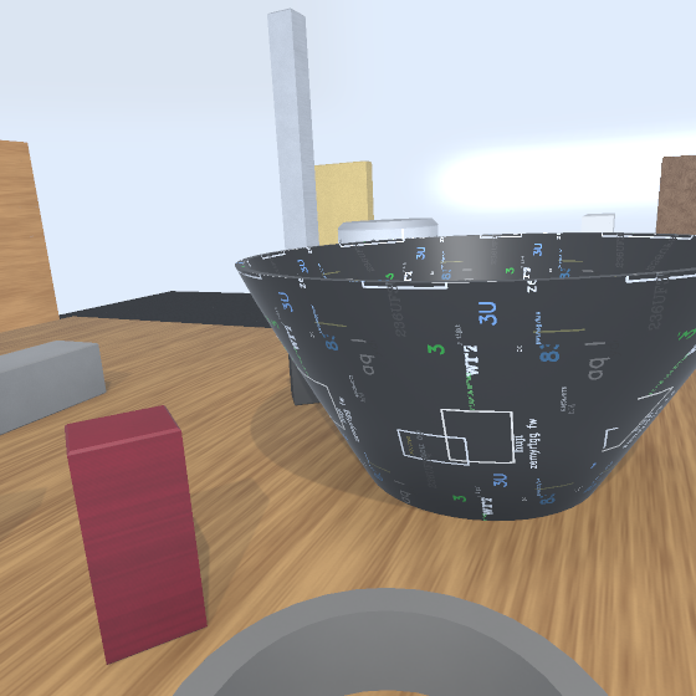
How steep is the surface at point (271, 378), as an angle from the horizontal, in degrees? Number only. 0
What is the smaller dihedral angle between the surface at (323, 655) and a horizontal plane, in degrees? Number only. 90
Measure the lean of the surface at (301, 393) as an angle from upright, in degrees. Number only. 1
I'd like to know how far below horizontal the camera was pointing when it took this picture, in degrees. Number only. 14
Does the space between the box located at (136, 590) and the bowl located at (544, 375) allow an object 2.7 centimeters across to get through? Yes.
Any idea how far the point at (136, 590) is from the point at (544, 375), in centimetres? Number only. 13.1
